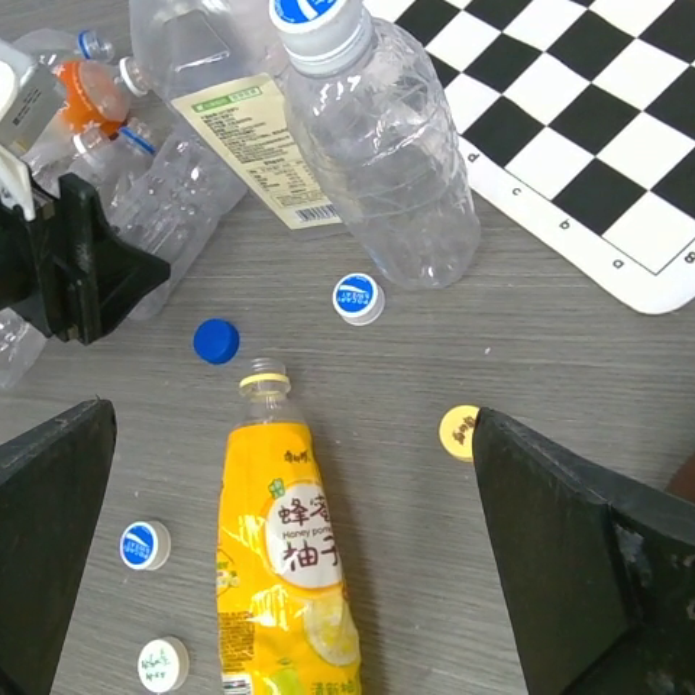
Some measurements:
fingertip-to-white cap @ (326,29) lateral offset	Right: 0.4 inches.
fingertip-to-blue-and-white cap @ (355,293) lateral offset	Right: 1.4 inches.
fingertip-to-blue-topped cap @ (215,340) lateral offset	Left: 2.2 inches.
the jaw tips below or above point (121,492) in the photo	Above.
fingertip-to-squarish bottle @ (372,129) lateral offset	Right: 1.2 inches.
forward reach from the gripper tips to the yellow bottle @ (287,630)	0.2 inches.
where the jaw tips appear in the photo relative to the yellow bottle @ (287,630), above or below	Above.
